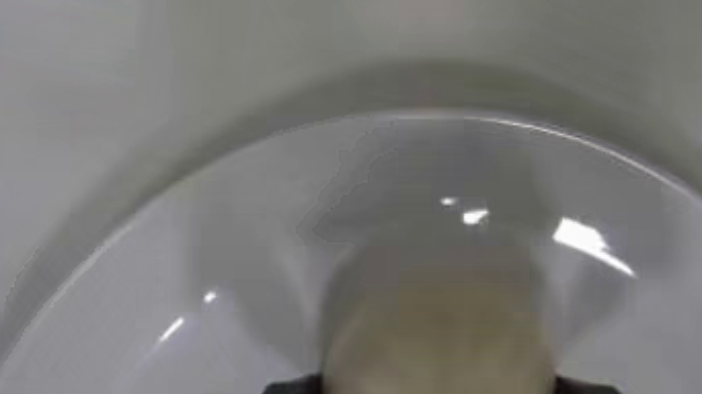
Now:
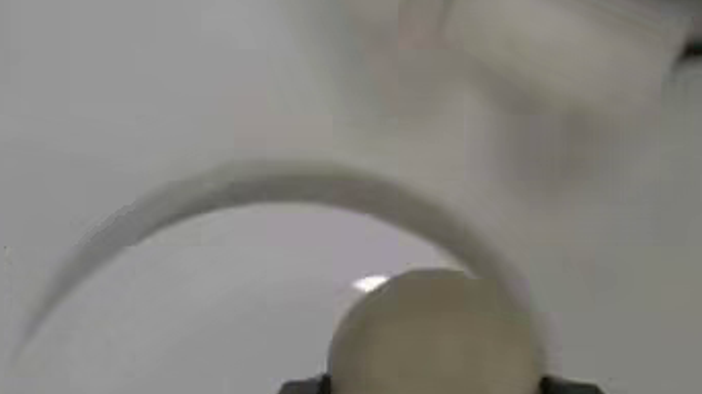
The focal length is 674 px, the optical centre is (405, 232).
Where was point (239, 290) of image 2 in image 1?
[255, 313]
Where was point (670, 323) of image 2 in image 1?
out of view
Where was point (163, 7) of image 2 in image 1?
out of view
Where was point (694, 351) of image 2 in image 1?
out of view
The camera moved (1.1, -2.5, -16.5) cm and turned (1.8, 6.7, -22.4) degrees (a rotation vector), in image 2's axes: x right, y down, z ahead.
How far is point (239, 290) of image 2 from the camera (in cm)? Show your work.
Match in image 1: (255, 313)
Lens distortion: small
Corrected for the turn = (255, 313) rotated by (-1.8, -6.7, 22.4) degrees = (146, 256)
Shift in x = 146 - 239 = -93 px
Pixels from centre = 146 - 405 = -259 px
Depth = (focal length * move right - pixels from centre * move ahead) / shift = (674 * 1.1 - (-259) * (-16.5)) / (-93) = (741.4 - 4273.5) / (-93) = -3532.1 / (-93) = 38.0 cm
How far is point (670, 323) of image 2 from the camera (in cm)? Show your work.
Match in image 1: out of view, so can't triangulate
Estimated depth: about 45.7 cm
